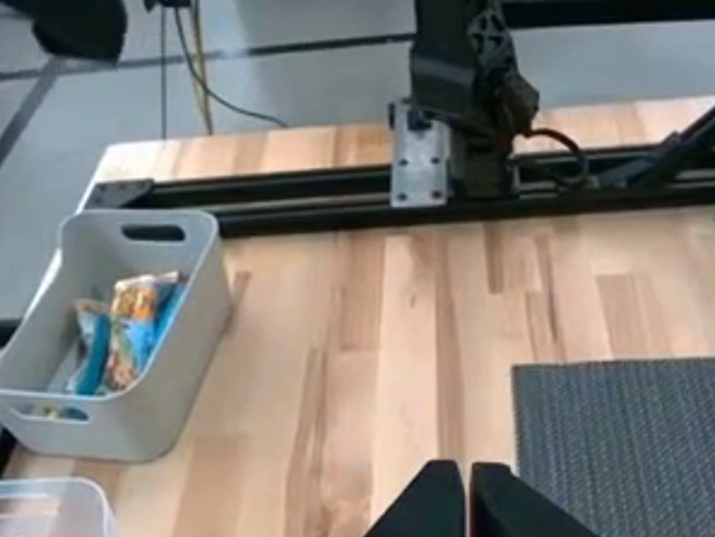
Confirm or deny: the white bin at pixel (121, 244) is wider than 100 millimeters. (Y/N) -> Y.
How far off is the white bin at pixel (121, 244) from whoever took this picture (millimeters)? Just the number. -> 655
